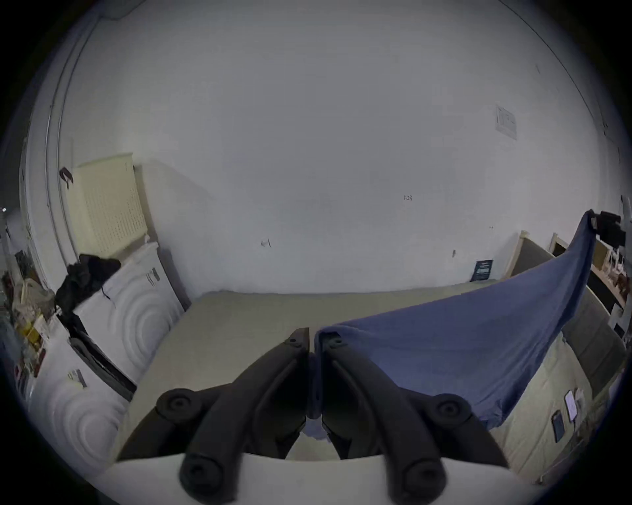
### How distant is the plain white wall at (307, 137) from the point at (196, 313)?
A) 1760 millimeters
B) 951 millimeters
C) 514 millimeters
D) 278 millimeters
B

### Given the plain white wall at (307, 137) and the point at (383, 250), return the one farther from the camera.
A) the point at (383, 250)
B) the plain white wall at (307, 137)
A

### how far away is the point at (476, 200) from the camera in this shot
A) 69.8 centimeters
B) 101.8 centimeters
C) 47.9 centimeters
A

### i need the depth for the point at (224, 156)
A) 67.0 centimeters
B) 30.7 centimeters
A

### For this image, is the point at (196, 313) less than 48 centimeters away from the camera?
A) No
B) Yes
A

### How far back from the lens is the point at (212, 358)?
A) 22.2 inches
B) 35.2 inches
A

